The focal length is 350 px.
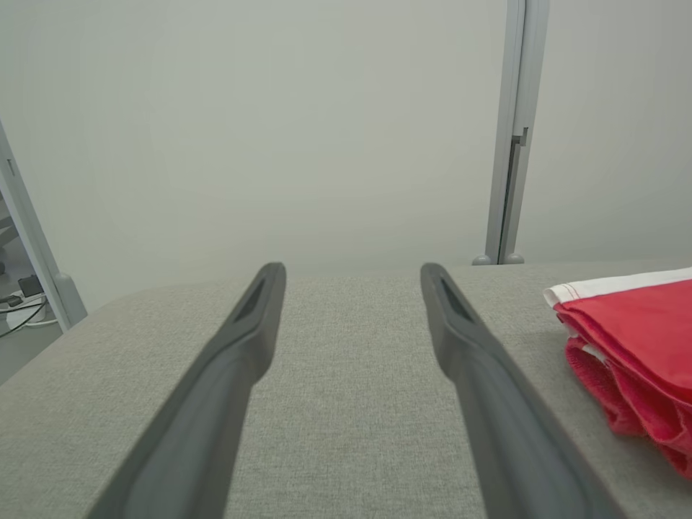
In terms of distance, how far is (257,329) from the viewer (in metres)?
0.081

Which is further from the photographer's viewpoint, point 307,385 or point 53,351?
point 53,351

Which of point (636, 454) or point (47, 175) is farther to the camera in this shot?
point (47, 175)

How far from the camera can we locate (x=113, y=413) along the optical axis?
0.287 metres

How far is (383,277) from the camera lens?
1.504 feet

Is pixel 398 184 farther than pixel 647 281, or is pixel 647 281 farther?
pixel 398 184

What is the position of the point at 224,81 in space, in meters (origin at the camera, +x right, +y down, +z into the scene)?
(-0.222, -0.325, 0.641)

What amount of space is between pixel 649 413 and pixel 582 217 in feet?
2.115

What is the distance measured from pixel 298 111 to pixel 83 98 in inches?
16.16

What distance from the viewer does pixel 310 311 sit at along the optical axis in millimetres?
392

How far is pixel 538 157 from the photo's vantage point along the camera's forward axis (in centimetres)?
66.5

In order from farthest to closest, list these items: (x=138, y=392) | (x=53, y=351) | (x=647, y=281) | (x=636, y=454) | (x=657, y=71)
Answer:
(x=657, y=71), (x=53, y=351), (x=138, y=392), (x=647, y=281), (x=636, y=454)

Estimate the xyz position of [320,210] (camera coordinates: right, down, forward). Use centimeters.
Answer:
(-5.3, -10.3, 74.2)

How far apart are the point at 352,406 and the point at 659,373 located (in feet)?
0.636

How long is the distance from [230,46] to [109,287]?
62.3 cm

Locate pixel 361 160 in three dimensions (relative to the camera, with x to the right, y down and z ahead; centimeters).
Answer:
(3.0, -19.5, 68.8)

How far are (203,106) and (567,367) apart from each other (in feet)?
2.291

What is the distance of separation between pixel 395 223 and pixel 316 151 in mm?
218

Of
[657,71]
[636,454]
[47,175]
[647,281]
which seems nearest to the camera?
[636,454]

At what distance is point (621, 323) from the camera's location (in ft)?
0.758

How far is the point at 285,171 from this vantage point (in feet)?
2.326

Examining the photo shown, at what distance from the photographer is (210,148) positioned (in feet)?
2.290

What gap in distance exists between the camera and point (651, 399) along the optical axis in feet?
0.618
